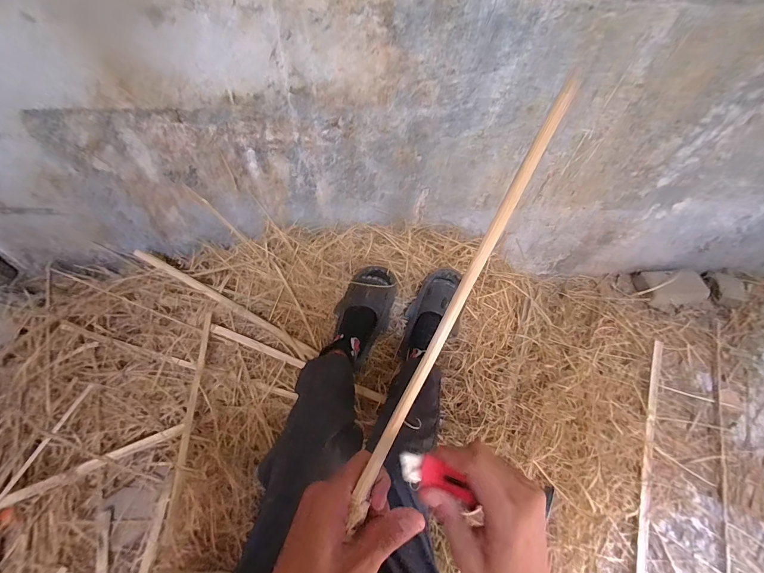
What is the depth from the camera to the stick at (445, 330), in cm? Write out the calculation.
Edge pixels: (571, 78), (347, 528)
Actual size parallel to the image plane ≈ 42.1 cm
Apparent size = √((571 − 347)² + (528 − 78)²) = 503 px
Focal length ≈ 340 px
Depth = focal length × actual size / apparent size = 340 × 42.1 / 503 = 28.5 cm
